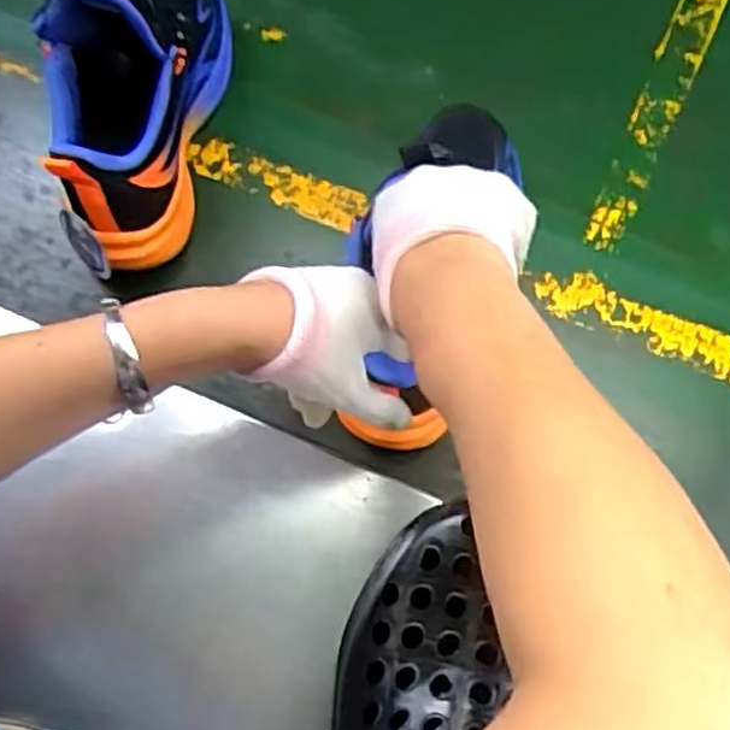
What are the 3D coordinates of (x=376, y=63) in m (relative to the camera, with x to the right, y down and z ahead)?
(0.010, -0.237, 0.649)

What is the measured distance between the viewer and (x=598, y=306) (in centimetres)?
56.2

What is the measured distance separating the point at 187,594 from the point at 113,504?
0.234ft

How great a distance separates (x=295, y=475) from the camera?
49.3cm

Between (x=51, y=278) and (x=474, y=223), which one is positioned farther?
(x=51, y=278)

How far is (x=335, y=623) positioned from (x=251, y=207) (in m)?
0.30

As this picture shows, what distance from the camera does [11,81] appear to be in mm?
639

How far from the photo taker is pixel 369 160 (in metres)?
0.59

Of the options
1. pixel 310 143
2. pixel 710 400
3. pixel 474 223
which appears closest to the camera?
pixel 474 223

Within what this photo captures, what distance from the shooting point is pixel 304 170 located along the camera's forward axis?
0.60m

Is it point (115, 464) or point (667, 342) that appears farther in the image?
point (667, 342)

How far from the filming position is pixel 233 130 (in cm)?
61.9

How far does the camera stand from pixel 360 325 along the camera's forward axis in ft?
1.38

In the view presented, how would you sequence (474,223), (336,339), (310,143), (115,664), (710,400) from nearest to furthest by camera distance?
(474,223)
(336,339)
(115,664)
(710,400)
(310,143)

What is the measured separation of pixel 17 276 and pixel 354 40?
1.039ft

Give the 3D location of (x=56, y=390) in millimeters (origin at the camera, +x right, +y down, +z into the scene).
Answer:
(-143, 12, 379)

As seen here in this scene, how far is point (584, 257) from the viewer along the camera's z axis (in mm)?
575

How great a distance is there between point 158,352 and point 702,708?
11.28 inches

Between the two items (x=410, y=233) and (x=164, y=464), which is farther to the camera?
(x=164, y=464)

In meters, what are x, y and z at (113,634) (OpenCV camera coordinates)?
(-0.148, 0.159, 0.470)

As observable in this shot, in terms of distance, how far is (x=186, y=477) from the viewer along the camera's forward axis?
0.49 m

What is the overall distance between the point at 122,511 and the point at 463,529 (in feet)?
0.80

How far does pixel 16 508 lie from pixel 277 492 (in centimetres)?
15.6
